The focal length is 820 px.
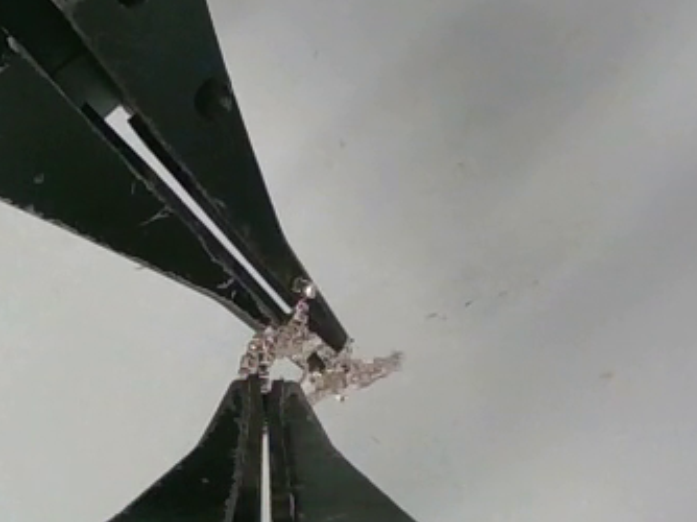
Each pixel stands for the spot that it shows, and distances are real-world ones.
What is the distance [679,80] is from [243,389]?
0.916ft

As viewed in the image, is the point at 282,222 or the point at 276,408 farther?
the point at 282,222

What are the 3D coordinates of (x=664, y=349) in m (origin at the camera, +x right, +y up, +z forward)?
(0.129, -0.037, 0.345)

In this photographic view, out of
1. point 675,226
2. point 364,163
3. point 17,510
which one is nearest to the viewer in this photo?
point 675,226

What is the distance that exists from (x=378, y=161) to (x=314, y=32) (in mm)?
67

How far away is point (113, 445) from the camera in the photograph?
15.33 inches

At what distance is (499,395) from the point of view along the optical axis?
1.169 feet

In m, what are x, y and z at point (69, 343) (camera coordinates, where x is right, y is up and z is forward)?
(-0.139, -0.041, 0.395)

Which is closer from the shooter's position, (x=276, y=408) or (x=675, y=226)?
(x=276, y=408)

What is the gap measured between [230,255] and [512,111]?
0.22m

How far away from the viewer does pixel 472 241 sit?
361mm

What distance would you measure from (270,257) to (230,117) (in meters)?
0.03

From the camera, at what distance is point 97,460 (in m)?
0.39

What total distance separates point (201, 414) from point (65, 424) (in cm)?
7.3

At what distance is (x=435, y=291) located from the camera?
363 millimetres

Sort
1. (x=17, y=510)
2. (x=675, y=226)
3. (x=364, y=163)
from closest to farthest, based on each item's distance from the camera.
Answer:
(x=675, y=226), (x=364, y=163), (x=17, y=510)

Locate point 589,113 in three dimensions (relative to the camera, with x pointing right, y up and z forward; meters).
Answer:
(0.100, 0.061, 0.353)

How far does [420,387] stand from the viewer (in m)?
0.36

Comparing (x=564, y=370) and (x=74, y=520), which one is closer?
(x=564, y=370)

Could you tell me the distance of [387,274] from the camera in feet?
1.20

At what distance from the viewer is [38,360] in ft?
1.31

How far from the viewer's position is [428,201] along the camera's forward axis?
0.36 m

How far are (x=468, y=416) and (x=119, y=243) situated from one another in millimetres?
241
